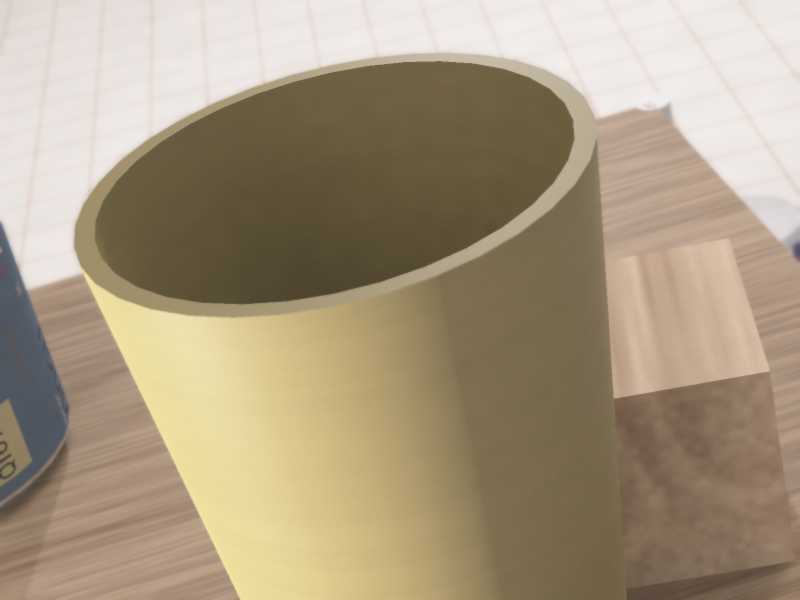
The direct distance between the block @ (693, 419) and the spot at (449, 579) works out to 78 mm.
The spot at (67, 218) is farther from the camera than the block @ (693, 419) by 1271 mm.
The estimated distance from the spot at (602, 166) to the spot at (67, 218) is 1163 mm.
